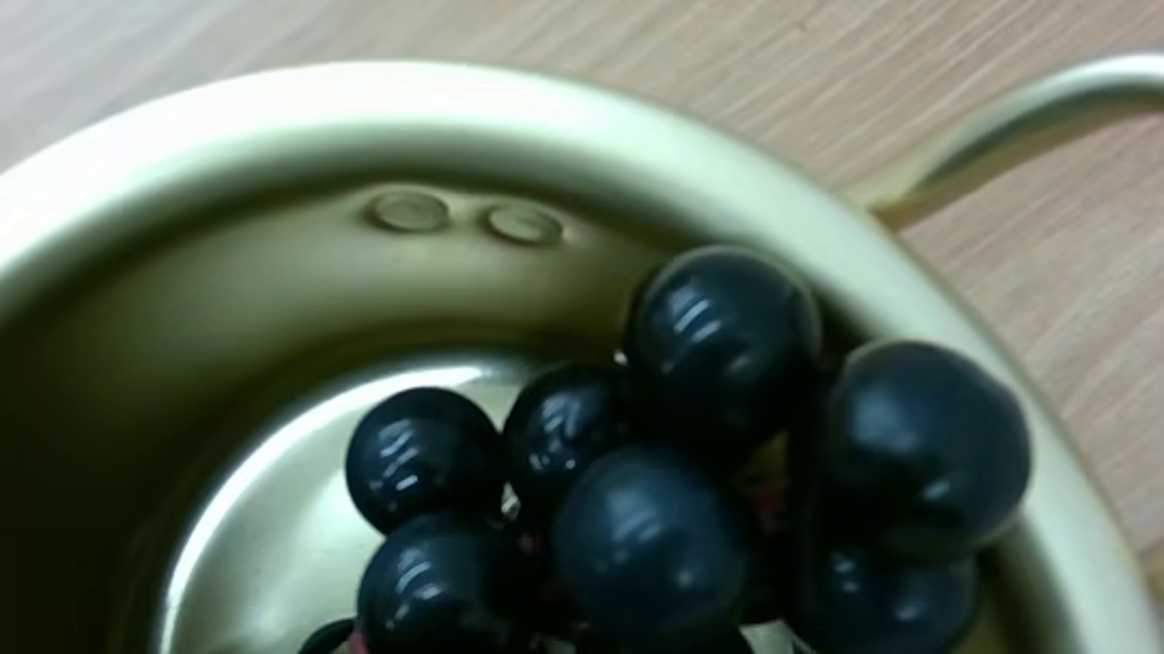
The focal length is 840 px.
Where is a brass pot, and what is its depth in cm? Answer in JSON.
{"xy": [112, 371], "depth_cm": 11.7}
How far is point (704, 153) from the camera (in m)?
0.09
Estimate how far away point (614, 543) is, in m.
0.08
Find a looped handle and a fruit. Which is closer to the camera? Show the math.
Looped handle: at (1091, 100), depth: about 7.5 cm
Fruit: at (422, 455), depth: about 10.4 cm
Compare the depths: 7.5 < 10.4
Closer to the camera: looped handle
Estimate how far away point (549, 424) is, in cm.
9.8
